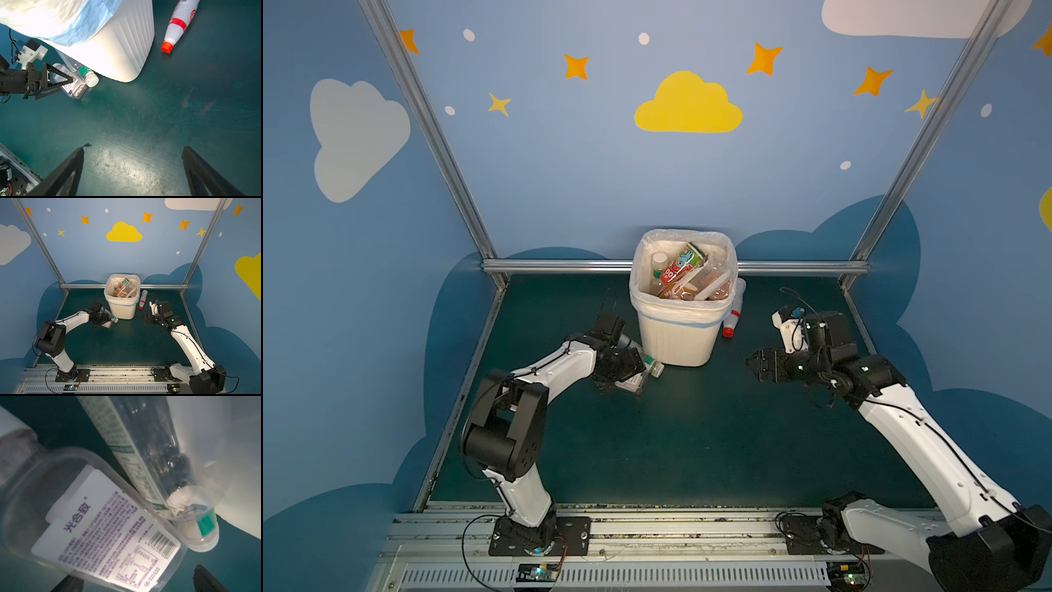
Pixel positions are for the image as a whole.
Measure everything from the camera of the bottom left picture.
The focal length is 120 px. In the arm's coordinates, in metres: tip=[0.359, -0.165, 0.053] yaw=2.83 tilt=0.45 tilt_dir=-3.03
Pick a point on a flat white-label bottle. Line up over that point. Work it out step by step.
Flat white-label bottle: pixel (98, 530)
Going straight down, the gripper lands at: (137, 570)
Gap right in the picture ≈ -0.026 m
Gap up in the picture ≈ 0.038 m
Picture right, in the arm's axes = (cos(yaw), sin(yaw)) = (cos(2.83), sin(2.83)) = (-0.952, 0.307)
Picture up, in the arm's axes = (-sin(yaw), cos(yaw)) = (-0.307, -0.952)
Move = gap right × picture right + gap up × picture up = -0.026 × (-0.952, 0.307) + 0.038 × (-0.307, -0.952) = (0.013, -0.044) m
Goal = tip + move = (0.359, -0.165) + (0.013, -0.044) = (0.372, -0.209) m
Length of the move = √(0.013² + (-0.044)²) = 0.046 m
Lined up to begin with (within 0.02 m)? 0.046 ≥ 0.02, so no
